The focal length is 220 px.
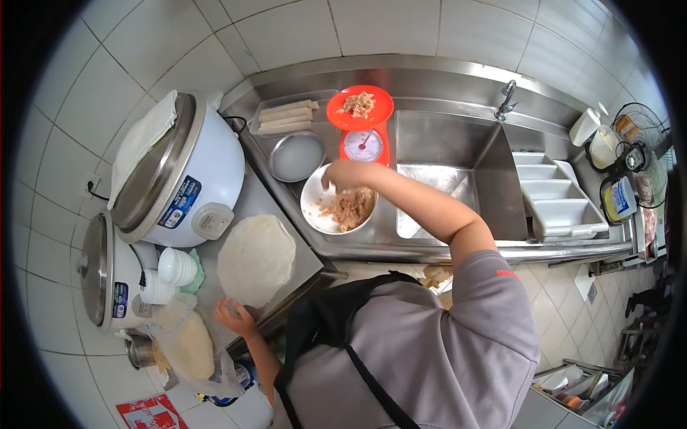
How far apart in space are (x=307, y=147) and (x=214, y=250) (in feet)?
1.358

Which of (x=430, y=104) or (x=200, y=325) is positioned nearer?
(x=200, y=325)

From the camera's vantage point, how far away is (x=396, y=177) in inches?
14.28

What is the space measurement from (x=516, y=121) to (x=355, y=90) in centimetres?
61.8

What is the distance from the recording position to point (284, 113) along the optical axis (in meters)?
0.689

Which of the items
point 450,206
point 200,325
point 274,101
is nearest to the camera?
point 450,206

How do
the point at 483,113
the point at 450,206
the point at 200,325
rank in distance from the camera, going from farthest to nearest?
1. the point at 483,113
2. the point at 200,325
3. the point at 450,206

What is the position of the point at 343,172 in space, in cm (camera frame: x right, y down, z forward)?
(-0.6, -8.3, 38.0)

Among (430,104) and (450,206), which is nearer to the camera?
(450,206)

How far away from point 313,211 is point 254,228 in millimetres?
168

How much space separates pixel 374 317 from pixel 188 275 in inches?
21.68

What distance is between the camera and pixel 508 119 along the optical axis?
575 millimetres

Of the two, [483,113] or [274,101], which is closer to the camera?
[483,113]

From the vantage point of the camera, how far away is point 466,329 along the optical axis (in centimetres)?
17.5

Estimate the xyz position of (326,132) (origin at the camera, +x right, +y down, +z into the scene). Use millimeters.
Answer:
(-73, -304, 723)

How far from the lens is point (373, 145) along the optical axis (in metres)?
0.575

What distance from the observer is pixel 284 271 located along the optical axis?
0.508 meters

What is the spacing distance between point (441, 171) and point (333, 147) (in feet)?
1.786

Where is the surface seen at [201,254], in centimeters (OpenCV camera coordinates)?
(-46.1, 11.0, 57.9)

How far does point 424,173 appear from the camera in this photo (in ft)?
3.158

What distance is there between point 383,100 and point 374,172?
0.816 feet

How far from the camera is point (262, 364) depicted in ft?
1.409

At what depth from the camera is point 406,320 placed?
0.746 feet
